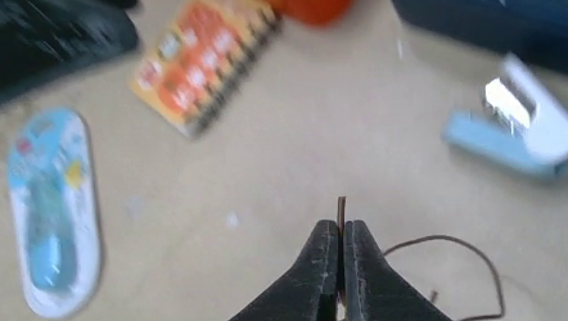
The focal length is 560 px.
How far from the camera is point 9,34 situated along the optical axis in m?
0.167

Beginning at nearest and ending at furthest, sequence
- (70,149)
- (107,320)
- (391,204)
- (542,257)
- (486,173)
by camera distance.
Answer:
(542,257) < (486,173) < (391,204) < (107,320) < (70,149)

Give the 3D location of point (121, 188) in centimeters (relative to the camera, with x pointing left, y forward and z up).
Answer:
(11.5, 41.5, -2.0)

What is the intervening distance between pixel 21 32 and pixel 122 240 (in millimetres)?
251

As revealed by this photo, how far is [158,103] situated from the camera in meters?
0.411

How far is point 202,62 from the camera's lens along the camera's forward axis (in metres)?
0.403

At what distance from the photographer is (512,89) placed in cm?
28.5

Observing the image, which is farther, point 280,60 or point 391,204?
point 280,60

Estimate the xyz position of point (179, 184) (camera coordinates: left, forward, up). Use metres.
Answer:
(0.070, 0.392, -0.016)

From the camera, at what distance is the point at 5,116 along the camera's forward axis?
0.501 m

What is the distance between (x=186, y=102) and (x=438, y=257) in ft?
0.669

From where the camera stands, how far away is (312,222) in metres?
0.337

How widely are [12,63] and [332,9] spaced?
9.27 inches

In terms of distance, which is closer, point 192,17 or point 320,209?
point 320,209

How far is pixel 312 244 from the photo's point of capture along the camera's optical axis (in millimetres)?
122

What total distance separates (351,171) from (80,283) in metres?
0.206

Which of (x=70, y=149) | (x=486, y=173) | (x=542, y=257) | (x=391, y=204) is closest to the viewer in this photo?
(x=542, y=257)

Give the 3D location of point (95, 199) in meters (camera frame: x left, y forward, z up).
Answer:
(0.135, 0.422, -0.029)

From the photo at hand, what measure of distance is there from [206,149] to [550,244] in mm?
229

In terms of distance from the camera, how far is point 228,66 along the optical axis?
1.281 ft

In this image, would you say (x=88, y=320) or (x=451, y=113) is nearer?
(x=451, y=113)

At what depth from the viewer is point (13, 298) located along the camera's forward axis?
42.9cm

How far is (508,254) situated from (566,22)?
11.9 cm
